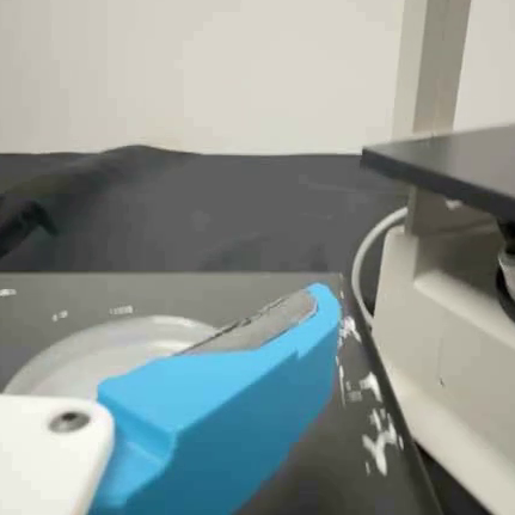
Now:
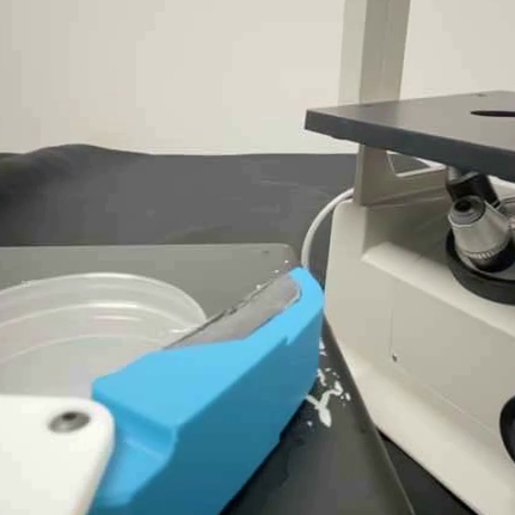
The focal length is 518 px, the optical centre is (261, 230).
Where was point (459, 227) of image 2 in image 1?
[508, 269]
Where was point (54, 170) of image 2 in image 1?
[114, 175]
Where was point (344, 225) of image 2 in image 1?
[395, 252]
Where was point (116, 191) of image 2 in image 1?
[172, 198]
